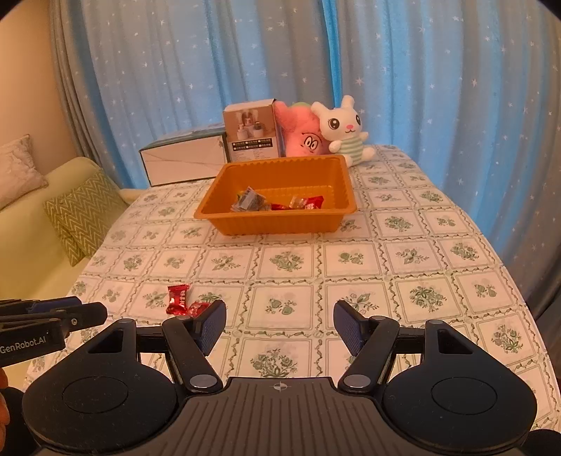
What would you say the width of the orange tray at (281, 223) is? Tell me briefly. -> About 273 mm, judging by the image.
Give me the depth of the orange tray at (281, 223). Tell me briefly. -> 440 mm or so.
